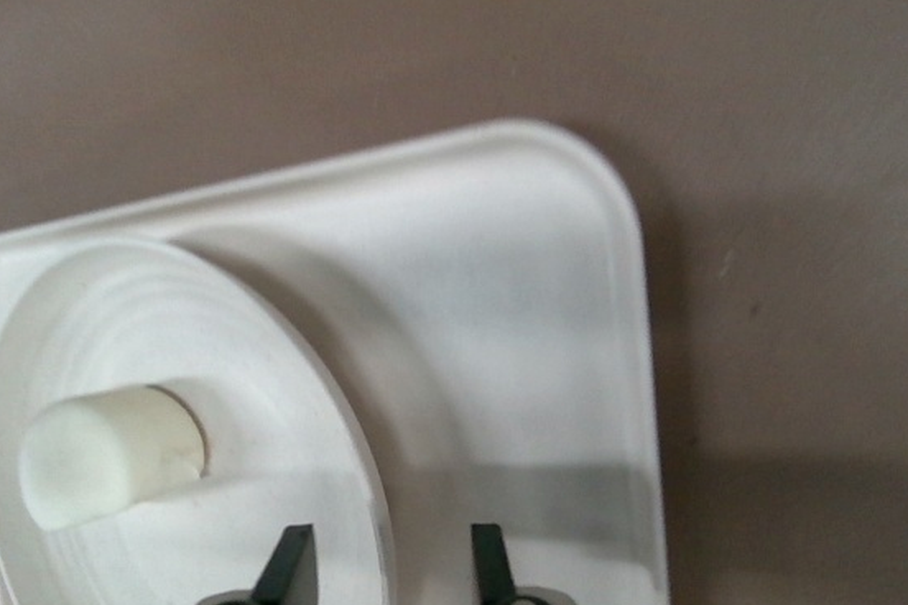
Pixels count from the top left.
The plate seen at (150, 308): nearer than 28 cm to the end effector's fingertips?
Yes
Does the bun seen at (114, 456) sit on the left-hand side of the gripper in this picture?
Yes
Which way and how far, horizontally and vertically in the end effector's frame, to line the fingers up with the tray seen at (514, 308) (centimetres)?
Move the gripper 3.3 cm to the right and 6.3 cm up.
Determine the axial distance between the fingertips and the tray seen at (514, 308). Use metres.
I'd say 0.017 m.
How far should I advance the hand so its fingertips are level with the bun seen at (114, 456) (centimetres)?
Looks like 4.5 cm.
